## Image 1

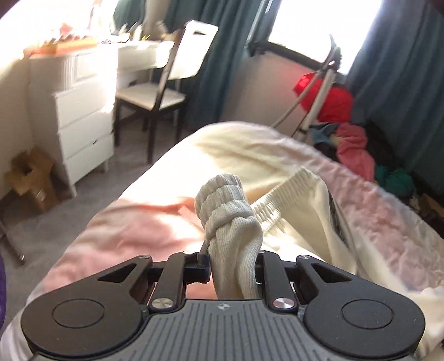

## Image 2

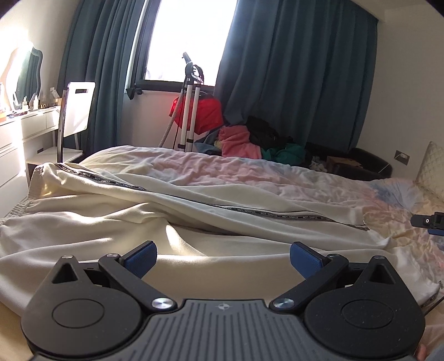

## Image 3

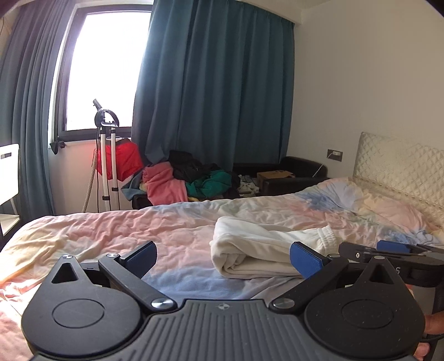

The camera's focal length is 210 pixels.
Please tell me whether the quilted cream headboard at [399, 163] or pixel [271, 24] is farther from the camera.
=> pixel [271, 24]
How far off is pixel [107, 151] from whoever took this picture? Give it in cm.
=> 127.9 cm
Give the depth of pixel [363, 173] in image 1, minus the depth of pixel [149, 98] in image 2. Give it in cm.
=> -61.3 cm
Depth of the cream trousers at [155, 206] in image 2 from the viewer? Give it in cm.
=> 36.5 cm
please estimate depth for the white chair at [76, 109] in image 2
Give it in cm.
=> 102.8 cm
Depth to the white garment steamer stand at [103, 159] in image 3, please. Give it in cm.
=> 114.4 cm
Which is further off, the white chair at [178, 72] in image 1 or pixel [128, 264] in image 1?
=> the white chair at [178, 72] in image 1
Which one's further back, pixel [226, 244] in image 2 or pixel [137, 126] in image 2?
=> pixel [137, 126] in image 2
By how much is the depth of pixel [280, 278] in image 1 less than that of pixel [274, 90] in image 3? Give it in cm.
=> 185.0 cm
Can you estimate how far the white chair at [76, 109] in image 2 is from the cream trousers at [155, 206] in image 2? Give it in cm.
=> 122.9 cm
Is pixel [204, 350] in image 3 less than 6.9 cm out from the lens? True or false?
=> true
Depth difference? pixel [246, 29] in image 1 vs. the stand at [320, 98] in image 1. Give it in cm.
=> 25.4 cm
